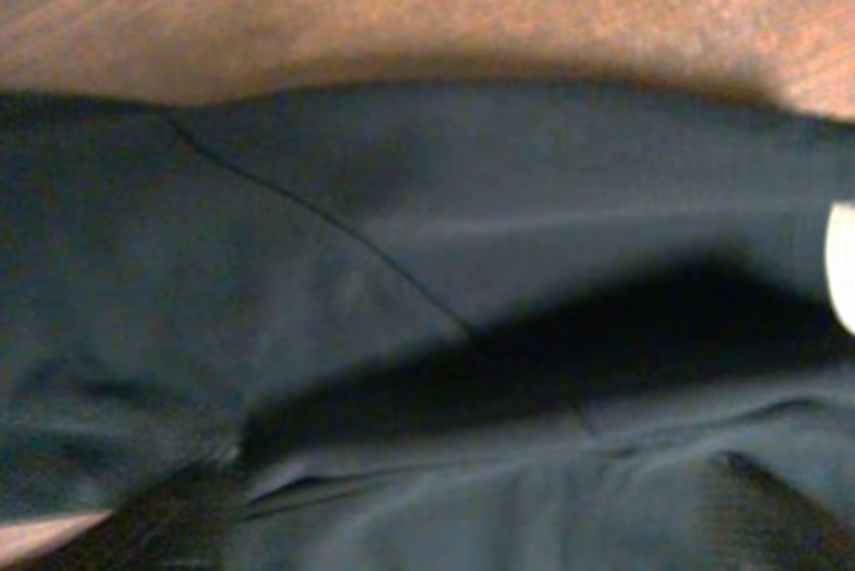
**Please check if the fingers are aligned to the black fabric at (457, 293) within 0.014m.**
No

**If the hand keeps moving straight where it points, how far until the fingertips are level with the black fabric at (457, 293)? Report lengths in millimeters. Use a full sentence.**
Along the tool axis, the black fabric at (457, 293) sits beyond the tool tip by 104mm.

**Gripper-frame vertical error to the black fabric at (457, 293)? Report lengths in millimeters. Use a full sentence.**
In the tool frame, the vertical correction needed to align with the black fabric at (457, 293) is 24mm down.

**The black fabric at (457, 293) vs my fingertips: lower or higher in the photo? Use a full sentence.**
The black fabric at (457, 293) is higher in the photo.

